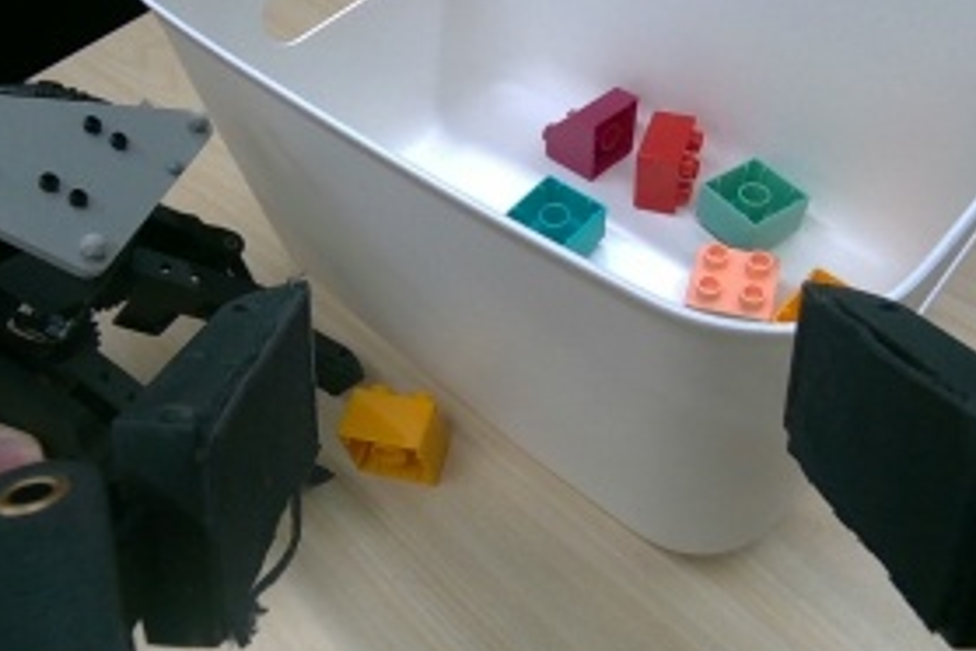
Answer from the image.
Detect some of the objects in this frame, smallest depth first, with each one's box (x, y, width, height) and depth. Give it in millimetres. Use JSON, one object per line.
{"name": "red toy block", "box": [686, 242, 94, 76], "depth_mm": 291}
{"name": "teal toy block", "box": [696, 158, 112, 90], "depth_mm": 312}
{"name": "red toy block", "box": [633, 112, 70, 102], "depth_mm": 323}
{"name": "teal toy block", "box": [507, 175, 102, 81], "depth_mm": 323}
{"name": "red toy block", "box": [542, 88, 98, 90], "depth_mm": 340}

